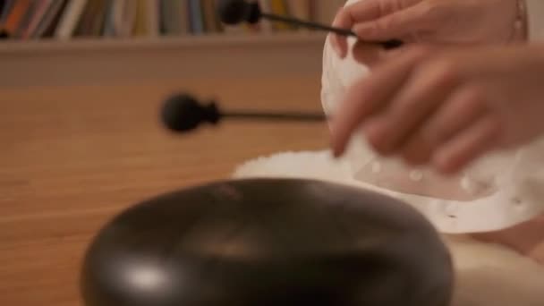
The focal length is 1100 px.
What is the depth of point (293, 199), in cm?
74.8
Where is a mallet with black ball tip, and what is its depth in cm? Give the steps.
Location: (211, 113)
Edges: (161, 113), (326, 118)
Span in the image = sqrt((326 - 161)**2 + (118 - 113)**2) = 165 px
Physical span ~ 10.5 cm
Depth = focal length * physical span / span in the image = 1100 * 10.5 / 165 = 70.0 cm
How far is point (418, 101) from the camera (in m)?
0.606
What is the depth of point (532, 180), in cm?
92.7
